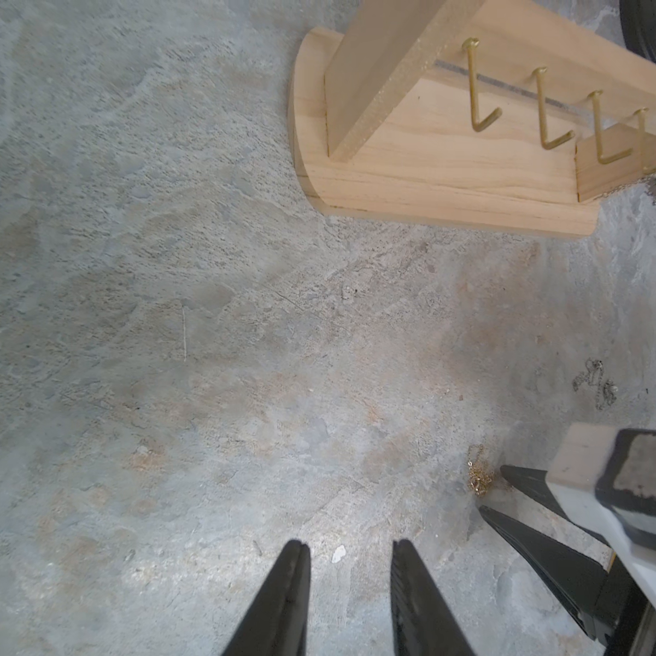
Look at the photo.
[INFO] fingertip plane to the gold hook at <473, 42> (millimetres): 109
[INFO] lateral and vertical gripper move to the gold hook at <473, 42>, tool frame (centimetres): 5 to the right, then 12 up
